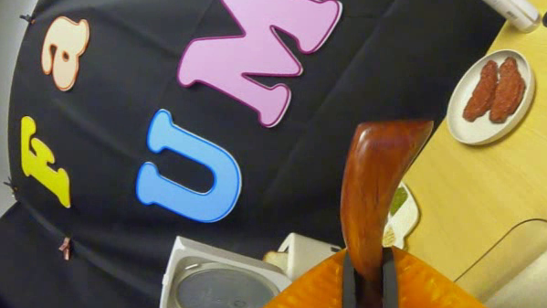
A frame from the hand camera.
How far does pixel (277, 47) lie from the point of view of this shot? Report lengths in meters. Depth: 0.645 m.
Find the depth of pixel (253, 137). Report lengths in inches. Approximately 29.5 in.
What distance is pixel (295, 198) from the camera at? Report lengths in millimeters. Estimated at 804 mm.
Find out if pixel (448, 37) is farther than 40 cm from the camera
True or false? True
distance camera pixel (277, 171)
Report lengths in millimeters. It's about 779 mm away.
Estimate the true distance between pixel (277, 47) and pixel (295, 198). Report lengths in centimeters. The distance is about 45.1 cm.
